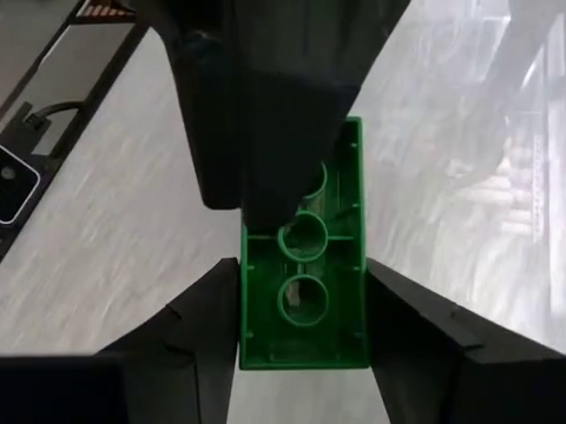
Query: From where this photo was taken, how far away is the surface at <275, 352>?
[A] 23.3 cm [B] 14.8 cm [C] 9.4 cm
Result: C
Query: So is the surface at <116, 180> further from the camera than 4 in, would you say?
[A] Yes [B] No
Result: A
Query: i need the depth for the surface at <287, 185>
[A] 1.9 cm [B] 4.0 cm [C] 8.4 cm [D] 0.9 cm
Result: C
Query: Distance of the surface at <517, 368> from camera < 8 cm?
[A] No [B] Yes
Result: B
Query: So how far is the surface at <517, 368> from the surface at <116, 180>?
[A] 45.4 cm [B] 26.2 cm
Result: B
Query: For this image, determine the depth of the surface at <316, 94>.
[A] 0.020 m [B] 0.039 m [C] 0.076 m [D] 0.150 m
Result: C
